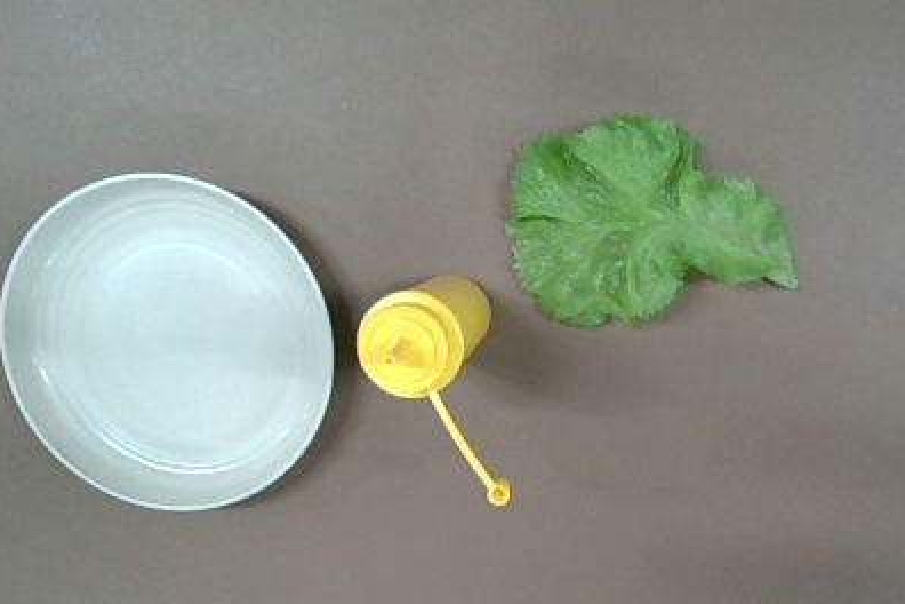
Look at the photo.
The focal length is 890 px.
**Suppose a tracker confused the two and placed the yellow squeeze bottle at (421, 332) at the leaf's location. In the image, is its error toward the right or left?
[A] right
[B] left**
A

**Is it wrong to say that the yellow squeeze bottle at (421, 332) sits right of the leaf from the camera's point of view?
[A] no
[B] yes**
B

